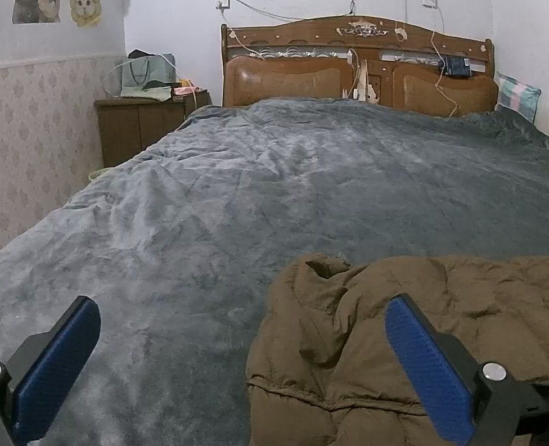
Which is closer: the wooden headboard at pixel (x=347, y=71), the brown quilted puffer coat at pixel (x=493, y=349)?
The brown quilted puffer coat
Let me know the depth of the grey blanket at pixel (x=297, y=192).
74.9 centimeters
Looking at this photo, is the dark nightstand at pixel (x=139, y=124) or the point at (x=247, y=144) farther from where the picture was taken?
The dark nightstand at pixel (x=139, y=124)
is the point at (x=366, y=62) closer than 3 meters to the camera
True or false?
True
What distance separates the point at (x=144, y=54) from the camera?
202.5 centimeters
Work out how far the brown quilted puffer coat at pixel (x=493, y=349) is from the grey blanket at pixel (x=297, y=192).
57.3 centimeters
